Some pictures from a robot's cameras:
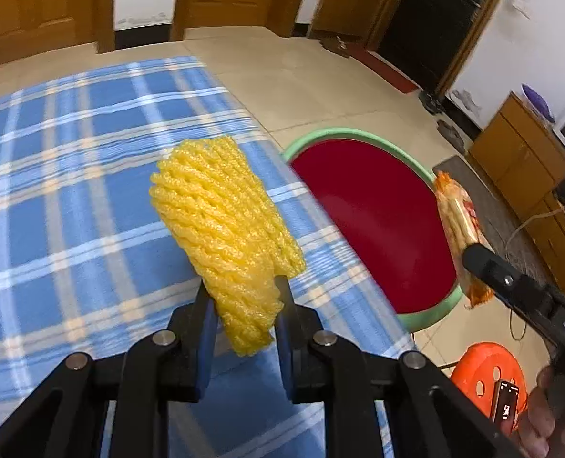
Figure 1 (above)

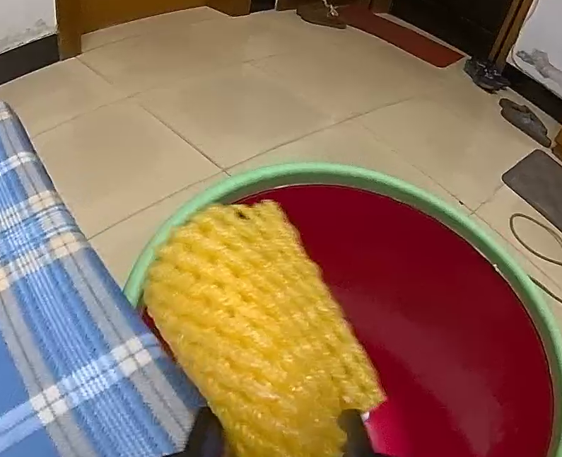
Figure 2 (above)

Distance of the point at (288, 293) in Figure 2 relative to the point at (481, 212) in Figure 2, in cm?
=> Looks like 120.3 centimeters.
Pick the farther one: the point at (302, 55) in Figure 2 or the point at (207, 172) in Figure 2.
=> It's the point at (302, 55) in Figure 2.
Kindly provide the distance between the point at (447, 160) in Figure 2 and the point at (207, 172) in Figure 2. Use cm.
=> I'd say 76.4 centimeters.
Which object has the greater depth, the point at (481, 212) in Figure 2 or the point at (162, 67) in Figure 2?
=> It would be the point at (162, 67) in Figure 2.
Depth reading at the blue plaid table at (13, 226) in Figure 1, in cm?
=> It's 14.2 centimeters away.
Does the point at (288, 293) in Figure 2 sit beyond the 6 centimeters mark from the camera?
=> yep
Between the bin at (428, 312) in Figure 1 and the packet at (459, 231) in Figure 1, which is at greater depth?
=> The bin is more distant.
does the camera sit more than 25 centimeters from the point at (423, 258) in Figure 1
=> yep
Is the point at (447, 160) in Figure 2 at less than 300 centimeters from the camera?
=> yep
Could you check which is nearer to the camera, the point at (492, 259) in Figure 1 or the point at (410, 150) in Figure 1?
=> The point at (492, 259) in Figure 1, I think.
